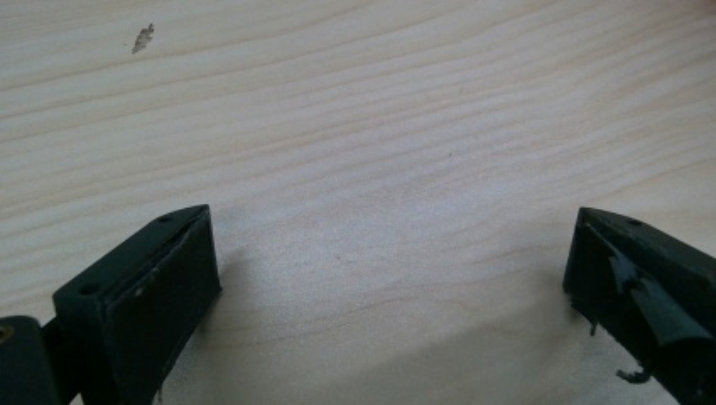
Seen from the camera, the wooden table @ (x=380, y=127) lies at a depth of 5.4 inches.
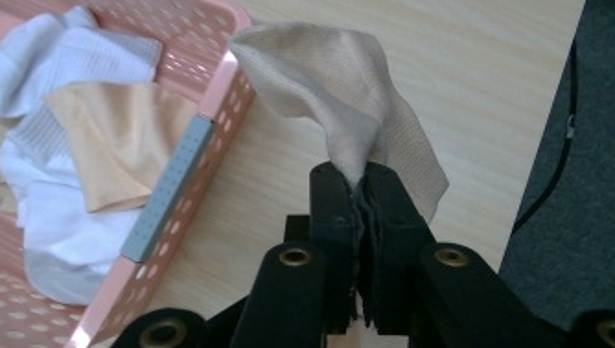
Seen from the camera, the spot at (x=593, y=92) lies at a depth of 36.2 inches.
